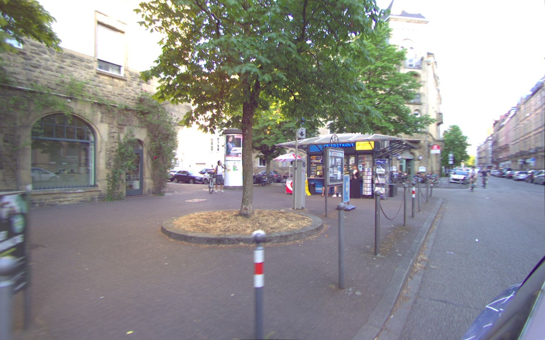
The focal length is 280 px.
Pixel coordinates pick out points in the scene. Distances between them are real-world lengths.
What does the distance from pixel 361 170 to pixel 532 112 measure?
67.0 meters

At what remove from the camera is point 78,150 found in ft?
50.6

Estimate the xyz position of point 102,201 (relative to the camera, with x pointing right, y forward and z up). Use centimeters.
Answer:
(-680, 1154, -136)

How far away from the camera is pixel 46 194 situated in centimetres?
1033

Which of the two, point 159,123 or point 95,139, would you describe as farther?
point 159,123

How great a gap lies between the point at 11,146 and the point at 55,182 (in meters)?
3.58

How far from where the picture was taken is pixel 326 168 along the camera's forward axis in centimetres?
843

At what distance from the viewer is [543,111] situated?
50718 mm

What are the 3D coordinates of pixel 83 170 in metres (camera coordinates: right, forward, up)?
(-10.55, 15.99, -0.24)

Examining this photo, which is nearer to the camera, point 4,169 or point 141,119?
point 4,169

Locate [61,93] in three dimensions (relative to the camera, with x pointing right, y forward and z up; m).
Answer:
(-7.83, 10.65, 2.66)

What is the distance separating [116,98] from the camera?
12497 millimetres

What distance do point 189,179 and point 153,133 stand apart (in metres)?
16.2

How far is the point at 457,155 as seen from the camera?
198ft

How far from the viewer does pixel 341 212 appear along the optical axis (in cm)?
881

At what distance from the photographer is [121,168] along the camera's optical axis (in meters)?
11.9

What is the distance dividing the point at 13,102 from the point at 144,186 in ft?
19.2

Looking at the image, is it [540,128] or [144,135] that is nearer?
[144,135]

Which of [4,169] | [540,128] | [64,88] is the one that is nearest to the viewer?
[4,169]

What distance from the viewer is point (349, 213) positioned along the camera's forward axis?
8797 millimetres

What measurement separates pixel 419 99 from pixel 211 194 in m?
25.9

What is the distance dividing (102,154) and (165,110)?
12.0ft

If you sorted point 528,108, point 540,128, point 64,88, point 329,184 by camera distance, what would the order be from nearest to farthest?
point 329,184
point 64,88
point 540,128
point 528,108
